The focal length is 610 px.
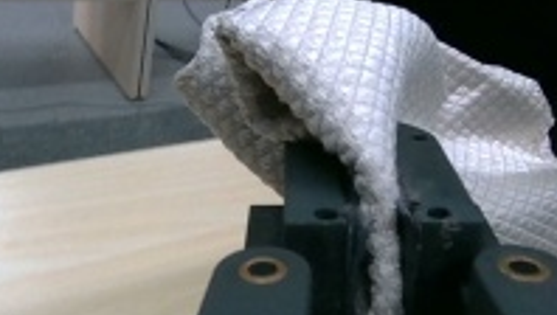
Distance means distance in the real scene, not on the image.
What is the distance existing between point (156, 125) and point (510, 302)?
1.791 m

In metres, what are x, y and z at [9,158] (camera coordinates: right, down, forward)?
(-0.664, 0.002, 1.541)

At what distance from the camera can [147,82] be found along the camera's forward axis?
6.236 feet

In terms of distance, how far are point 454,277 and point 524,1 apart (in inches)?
54.18

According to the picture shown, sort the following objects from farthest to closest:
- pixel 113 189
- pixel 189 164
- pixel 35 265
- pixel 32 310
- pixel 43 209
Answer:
pixel 189 164 → pixel 113 189 → pixel 43 209 → pixel 35 265 → pixel 32 310

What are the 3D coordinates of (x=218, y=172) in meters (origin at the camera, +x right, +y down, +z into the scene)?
(-0.054, 0.013, 0.552)

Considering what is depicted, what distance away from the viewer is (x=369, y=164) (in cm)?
8.9

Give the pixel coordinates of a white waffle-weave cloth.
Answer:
[372, 91]

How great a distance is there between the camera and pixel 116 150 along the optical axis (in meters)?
1.663

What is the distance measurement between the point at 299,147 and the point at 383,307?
0.032 metres

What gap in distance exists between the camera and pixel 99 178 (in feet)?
1.675

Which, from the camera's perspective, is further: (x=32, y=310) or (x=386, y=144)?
(x=32, y=310)

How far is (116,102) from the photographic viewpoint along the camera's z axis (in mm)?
1872

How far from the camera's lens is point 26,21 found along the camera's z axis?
7.335ft

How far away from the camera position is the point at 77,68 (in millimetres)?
2004

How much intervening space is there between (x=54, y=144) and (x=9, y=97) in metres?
0.278

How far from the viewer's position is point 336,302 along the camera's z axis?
0.082 metres

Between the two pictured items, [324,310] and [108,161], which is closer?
[324,310]
